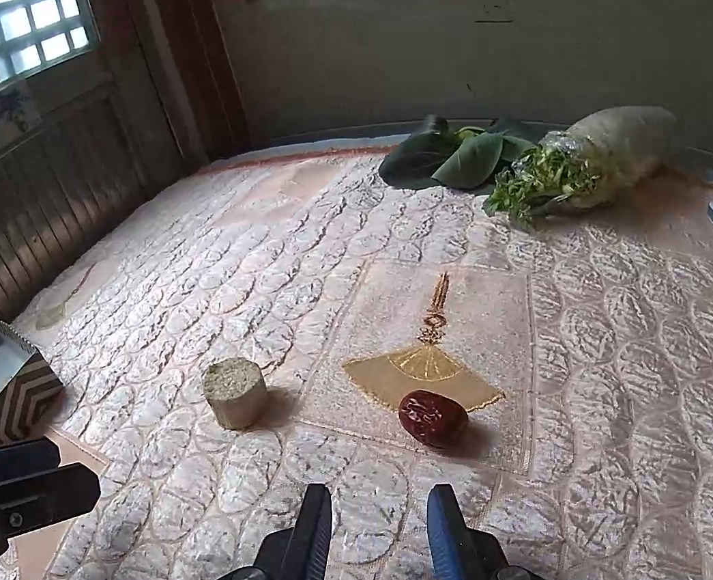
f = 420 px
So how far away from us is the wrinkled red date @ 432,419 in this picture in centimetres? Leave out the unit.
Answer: 14.7
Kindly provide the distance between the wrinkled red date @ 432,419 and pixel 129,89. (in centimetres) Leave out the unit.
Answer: 70.2
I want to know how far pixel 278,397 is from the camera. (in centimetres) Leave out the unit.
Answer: 19.4
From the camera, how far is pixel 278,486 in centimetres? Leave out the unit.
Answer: 15.2
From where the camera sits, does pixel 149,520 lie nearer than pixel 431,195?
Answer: Yes.
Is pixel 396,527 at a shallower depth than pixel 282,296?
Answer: Yes.
